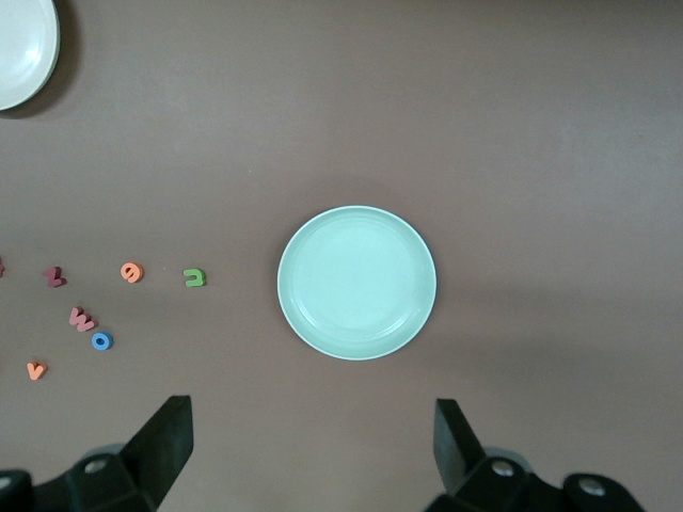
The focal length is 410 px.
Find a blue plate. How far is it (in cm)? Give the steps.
Pixel: (356, 274)
Edge pixels: (278, 283), (435, 283)
Apparent size = 435 - 278 = 157 px
Real size ≈ 19.8 cm
Distance = focal length · real size / apparent size = 410 · 19.8 / 157 = 51.7 cm
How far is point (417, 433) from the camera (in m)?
0.575
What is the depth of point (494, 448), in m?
0.572
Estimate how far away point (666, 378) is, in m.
0.543
